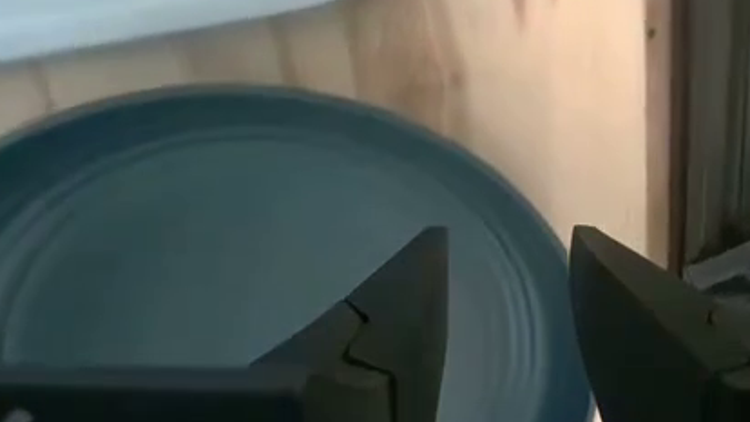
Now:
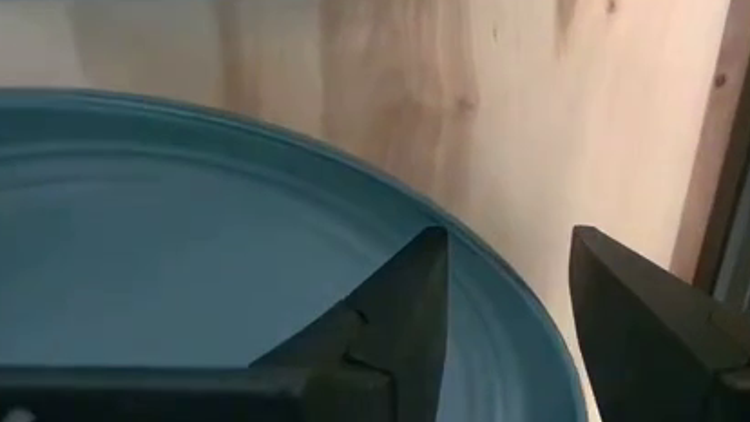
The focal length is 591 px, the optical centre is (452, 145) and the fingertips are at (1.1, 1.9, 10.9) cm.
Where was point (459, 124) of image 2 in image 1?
[456, 91]
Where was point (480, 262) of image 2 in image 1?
[497, 192]
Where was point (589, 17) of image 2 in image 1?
[538, 3]
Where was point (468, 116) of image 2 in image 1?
[462, 85]
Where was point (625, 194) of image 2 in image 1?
[597, 130]
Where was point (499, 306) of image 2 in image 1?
[512, 231]
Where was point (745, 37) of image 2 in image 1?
out of view
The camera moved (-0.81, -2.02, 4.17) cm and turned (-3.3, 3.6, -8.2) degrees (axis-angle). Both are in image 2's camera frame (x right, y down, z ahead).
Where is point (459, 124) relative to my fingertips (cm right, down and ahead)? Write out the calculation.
In image 1: (456, 91)
Lens distortion: small
Without the rotation = (456, 91) rotated by (3.3, -3.6, 8.2) degrees = (429, 55)
Parallax in y = 55 − 124 = -69 px
Pixels from centre = 55 − 145 = -90 px
Depth = (focal length × move down − pixels from centre × move ahead) ÷ parallax = (591 × (-2.02) − (-90) × 4.17) ÷ (-69) = (-1193.82 − (-375.3)) ÷ (-69) = -818.52 ÷ (-69) = 11.9 cm
Right of the camera = (x − centre x) × depth ÷ focal length = (459 − 452) × 11.9 ÷ 591 = 0.1 cm
Down from the camera = (y − centre y) × depth ÷ focal length = (124 − 145) × 11.9 ÷ 591 = -0.4 cm
Offset = (right, down, depth) − fingertips = (0.1, -0.4, 11.9) − (1.1, 1.9, 10.9) = (-1.0, -2.3, 1.0) cm
Between the fingers? no
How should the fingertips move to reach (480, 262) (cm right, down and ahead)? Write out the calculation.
In image 1: (497, 192)
Lens distortion: small
Without the rotation = (497, 192) rotated by (3.3, -3.6, 8.2) degrees = (455, 161)
Parallax in y = 161 − 262 = -101 px
Pixels from centre = 161 − 145 = 16 px
Depth = (focal length × move down − pixels from centre × move ahead) ÷ parallax = (591 × (-2.02) − 16 × 4.17) ÷ (-101) = (-1193.82 − 66.72) ÷ (-101) = -1260.54 ÷ (-101) = 12.5 cm
Right of the camera = (x − centre x) × depth ÷ focal length = (480 − 452) × 12.5 ÷ 591 = 0.6 cm
Down from the camera = (y − centre y) × depth ÷ focal length = (262 − 145) × 12.5 ÷ 591 = 2.5 cm
Offset = (right, down, depth) − fingertips = (0.6, 2.5, 12.5) − (1.1, 1.9, 10.9) = (-0.5, 0.6, 1.6) cm
Between the fingers? maybe
